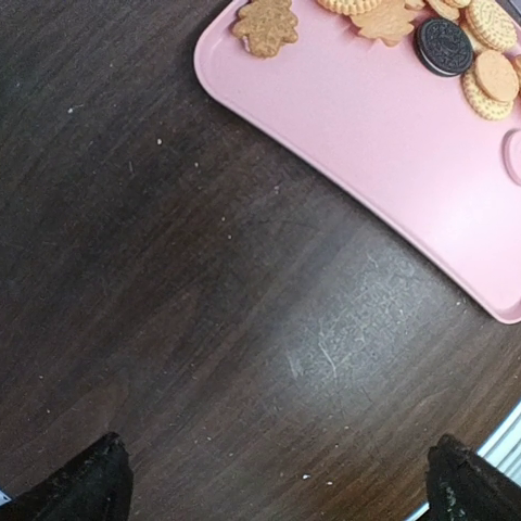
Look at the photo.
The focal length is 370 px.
forward distance from the fingertips along the tool axis to the pink tray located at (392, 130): 17cm
jaw alignment to the pink tray: 7cm right / 8cm up
